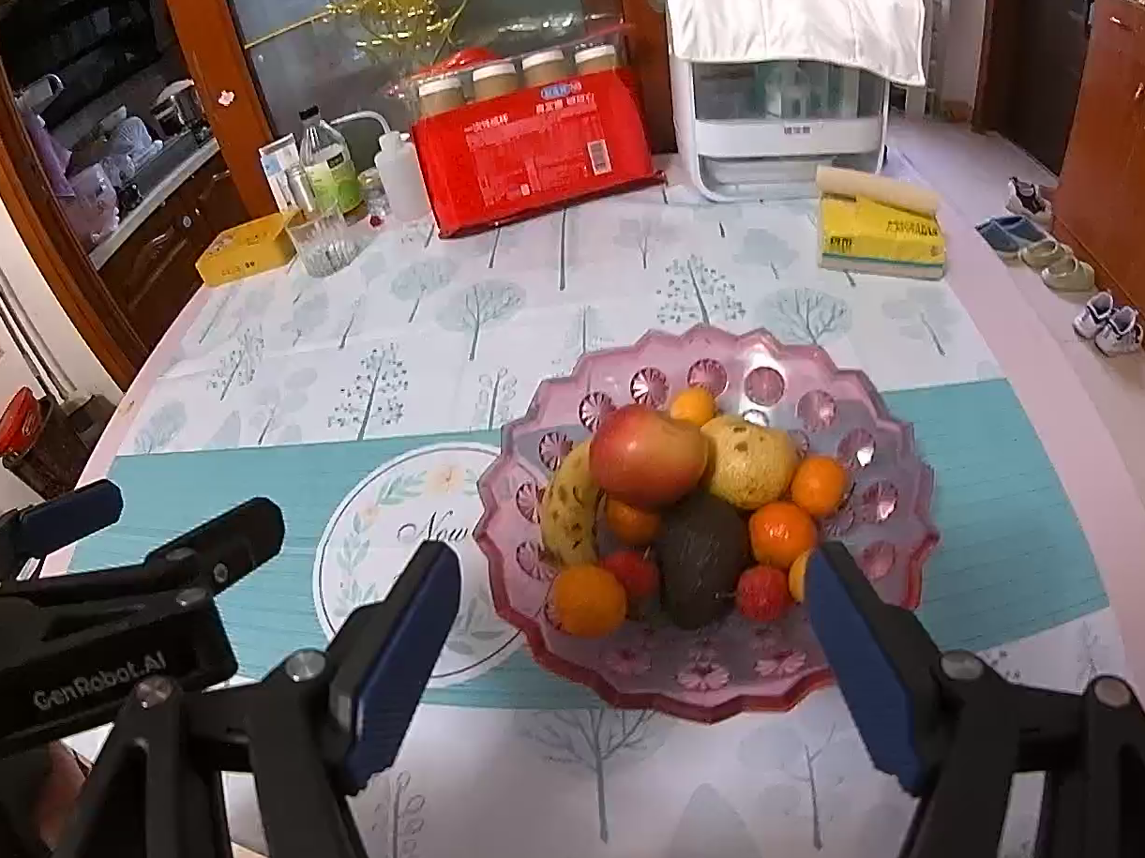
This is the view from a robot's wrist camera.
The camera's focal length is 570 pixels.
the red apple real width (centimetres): 7.0
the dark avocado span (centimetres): 7.7
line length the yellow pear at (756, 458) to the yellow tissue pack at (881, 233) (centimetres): 32.5
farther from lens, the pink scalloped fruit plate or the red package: red package
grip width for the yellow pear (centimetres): 5.3
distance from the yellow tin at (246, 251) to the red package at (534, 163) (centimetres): 47.1
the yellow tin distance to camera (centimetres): 70.4
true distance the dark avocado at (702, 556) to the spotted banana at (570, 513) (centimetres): 8.3
